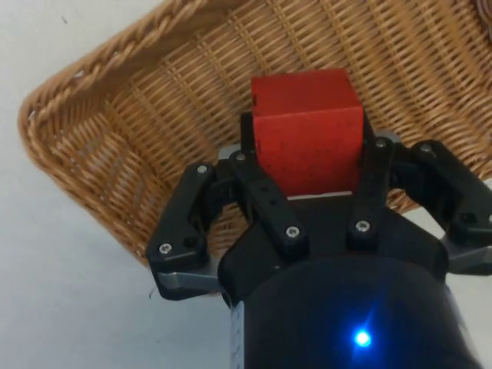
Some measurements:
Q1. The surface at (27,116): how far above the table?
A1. 6.8 centimetres

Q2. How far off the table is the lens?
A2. 31.3 centimetres

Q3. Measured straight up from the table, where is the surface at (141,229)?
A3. 5.4 centimetres

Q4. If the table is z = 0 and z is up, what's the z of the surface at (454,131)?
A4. 2.2 centimetres

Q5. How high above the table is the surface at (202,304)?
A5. 0.0 centimetres

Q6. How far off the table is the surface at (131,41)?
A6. 6.4 centimetres

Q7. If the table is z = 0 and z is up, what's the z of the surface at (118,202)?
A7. 5.2 centimetres

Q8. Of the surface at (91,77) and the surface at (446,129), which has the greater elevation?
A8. the surface at (91,77)

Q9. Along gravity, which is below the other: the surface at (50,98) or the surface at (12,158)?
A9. the surface at (12,158)

